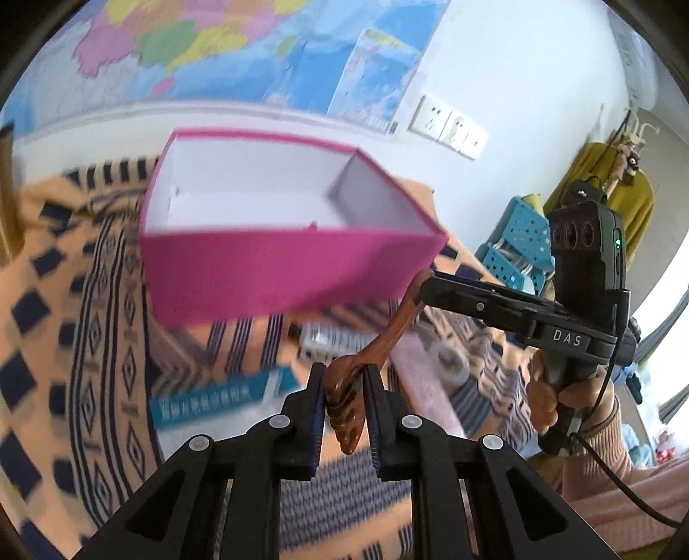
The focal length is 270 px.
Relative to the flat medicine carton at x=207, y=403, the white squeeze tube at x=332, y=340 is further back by 7.8 cm.
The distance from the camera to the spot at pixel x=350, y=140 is 42.4 cm.
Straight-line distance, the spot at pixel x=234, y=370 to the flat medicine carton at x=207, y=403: 4.6 cm.
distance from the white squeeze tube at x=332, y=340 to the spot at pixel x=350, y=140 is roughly 38.4 cm
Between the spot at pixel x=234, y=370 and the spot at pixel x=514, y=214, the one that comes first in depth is the spot at pixel x=234, y=370.
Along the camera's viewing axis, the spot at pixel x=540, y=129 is 53.5 cm out.
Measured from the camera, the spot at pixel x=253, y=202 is 36.3 cm away.
